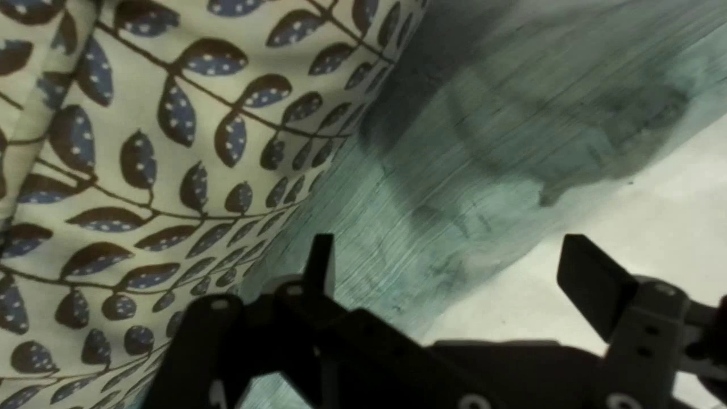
the spot at (x=701, y=60)-the spot at (x=247, y=273) closer to camera: The spot at (x=701, y=60).
the spot at (x=541, y=387) depth estimate: 83 millimeters.
the spot at (x=569, y=147) depth value: 180 millimeters.
deeper of the spot at (x=663, y=248) and the spot at (x=207, y=308): The spot at (x=663, y=248).
